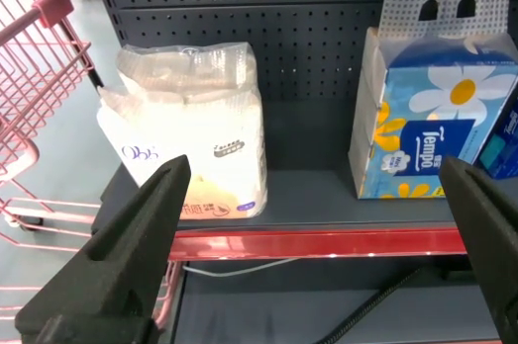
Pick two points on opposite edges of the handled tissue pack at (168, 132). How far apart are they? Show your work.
True size ≈ 15.7 cm
Opposite edges: (106, 134), (262, 130)
Size in pixels = √((262 - 106)² + (134 - 130)²) = 156 px
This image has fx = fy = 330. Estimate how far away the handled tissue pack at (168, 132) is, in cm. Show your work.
Depth = focal length × true size / size in pixels = 330 × 15.7 / 156 = 33.2 cm
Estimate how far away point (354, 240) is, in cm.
42.3
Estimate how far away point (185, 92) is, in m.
0.364
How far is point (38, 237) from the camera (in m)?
0.997
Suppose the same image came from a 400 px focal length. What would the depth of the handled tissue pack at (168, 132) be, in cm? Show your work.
Depth = focal length × true size / size in pixels = 400 × 15.7 / 156 = 40.3 cm
